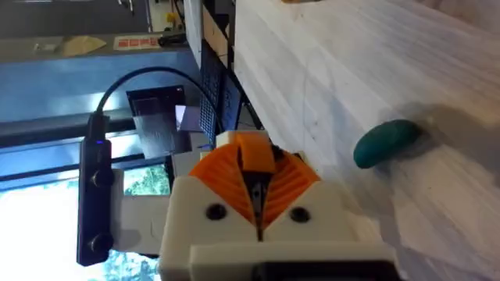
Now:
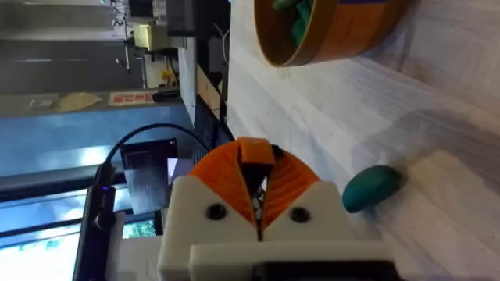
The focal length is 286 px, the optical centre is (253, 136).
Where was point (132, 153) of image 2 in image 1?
[139, 99]
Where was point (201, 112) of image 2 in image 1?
[207, 58]
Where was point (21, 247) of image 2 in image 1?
[45, 186]
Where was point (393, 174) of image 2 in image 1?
[412, 130]
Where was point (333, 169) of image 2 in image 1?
[345, 122]
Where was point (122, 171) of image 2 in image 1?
[131, 117]
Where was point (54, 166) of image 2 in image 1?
[63, 112]
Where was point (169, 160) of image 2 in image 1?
[177, 107]
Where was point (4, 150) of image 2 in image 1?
[14, 95]
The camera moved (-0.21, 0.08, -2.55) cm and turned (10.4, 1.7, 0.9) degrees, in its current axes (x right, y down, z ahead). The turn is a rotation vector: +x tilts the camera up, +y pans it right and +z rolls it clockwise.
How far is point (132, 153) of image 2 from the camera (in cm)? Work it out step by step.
Match in image 1: (139, 99)
Lens distortion: small
With the camera's turn undone = (139, 99) rotated by (-10.4, -1.7, -0.9) degrees = (130, 153)
Parallax in x = 130 - 132 = -2 px, too small to triangulate
Estimated depth ≈ 189.8 cm
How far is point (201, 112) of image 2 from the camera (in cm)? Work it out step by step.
Match in image 1: (207, 58)
Lens distortion: small
With the camera's turn undone = (207, 58) rotated by (-10.4, -1.7, -0.9) degrees = (199, 112)
Parallax in x = 199 - 201 = -2 px, too small to triangulate
Estimated depth ≈ 106.3 cm
